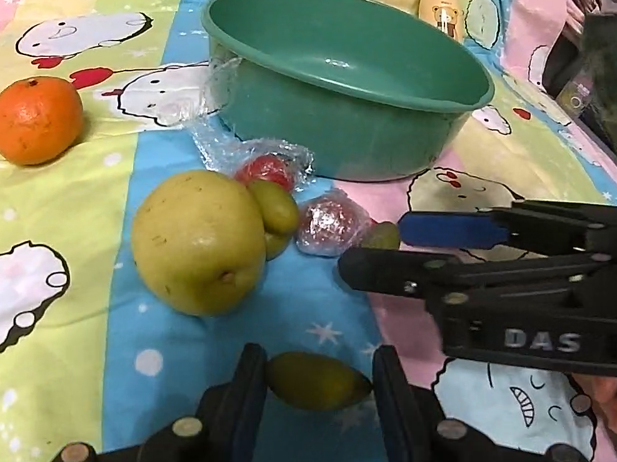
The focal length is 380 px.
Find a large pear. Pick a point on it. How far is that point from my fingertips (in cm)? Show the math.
Where the fingertips would meet: pixel (324, 359), depth: about 13.1 cm
Large pear: pixel (197, 242), depth: about 12.6 cm
Ahead = object depth - fingertip depth = 12.6 - 13.1 = -0.5 cm
Right of the fingertips: about -4.4 cm
Down from the fingertips: about -4.1 cm
Straight-line distance = sqrt(ahead^2 + right^2 + down^2) = sqrt((-0.5)^2 + (-4.4)^2 + (-4.1)^2) = 6.0 cm
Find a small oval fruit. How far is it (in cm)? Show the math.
Position in the image: (317, 381)
Opposite edges: (311, 411), (324, 355)
Size in the image = sqrt((324 - 311)^2 + (411 - 355)^2) = 57 px
True size: about 1.8 cm
Depth = focal length * true size / size in the image = 380 * 1.8 / 57 = 12.0 cm
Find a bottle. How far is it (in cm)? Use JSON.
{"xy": [441, 2], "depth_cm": 46.2}
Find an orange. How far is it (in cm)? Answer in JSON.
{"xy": [36, 120], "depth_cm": 16.0}
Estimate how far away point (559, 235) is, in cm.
15.5
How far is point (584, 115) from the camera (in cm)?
64.3
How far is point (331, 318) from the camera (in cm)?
16.9
